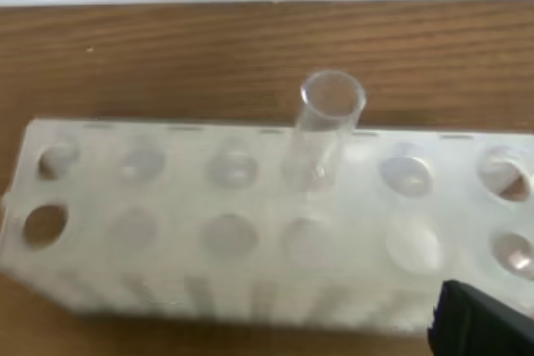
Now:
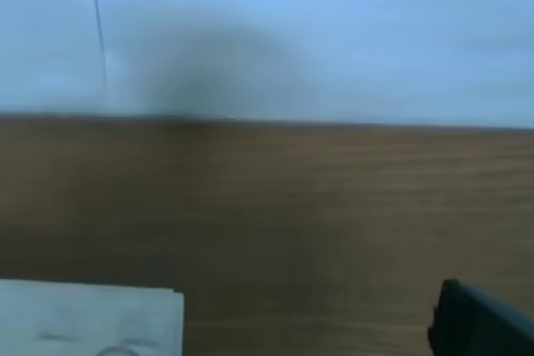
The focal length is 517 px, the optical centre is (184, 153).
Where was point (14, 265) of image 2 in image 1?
hidden
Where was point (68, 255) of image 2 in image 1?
hidden
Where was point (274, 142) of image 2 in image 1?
[519, 22]
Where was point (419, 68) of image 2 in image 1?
out of view
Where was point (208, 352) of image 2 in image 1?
hidden
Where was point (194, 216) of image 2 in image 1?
[437, 103]
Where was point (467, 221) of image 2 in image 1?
out of view
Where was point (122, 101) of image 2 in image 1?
out of view
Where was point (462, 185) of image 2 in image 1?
out of view
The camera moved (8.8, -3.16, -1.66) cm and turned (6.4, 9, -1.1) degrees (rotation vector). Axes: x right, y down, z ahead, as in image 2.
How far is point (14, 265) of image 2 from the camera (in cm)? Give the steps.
Same point in image 1: hidden, so can't triangulate
Depth by eye ≈ 29.6 cm
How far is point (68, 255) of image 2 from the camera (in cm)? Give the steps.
Same point in image 1: hidden, so can't triangulate
Depth by eye ≈ 30.1 cm
